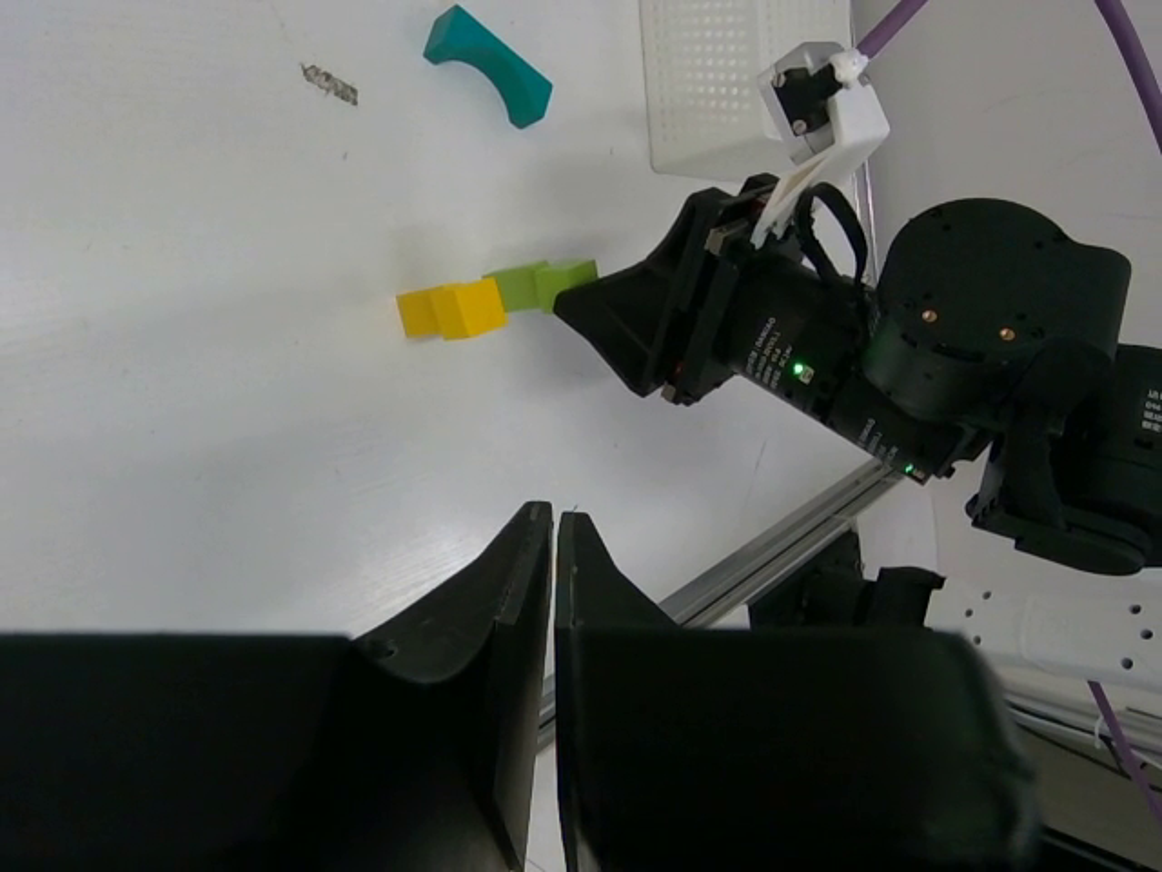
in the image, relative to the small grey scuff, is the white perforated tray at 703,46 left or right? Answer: right
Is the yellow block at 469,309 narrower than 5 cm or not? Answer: yep
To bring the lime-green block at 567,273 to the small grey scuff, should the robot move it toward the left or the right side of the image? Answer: left
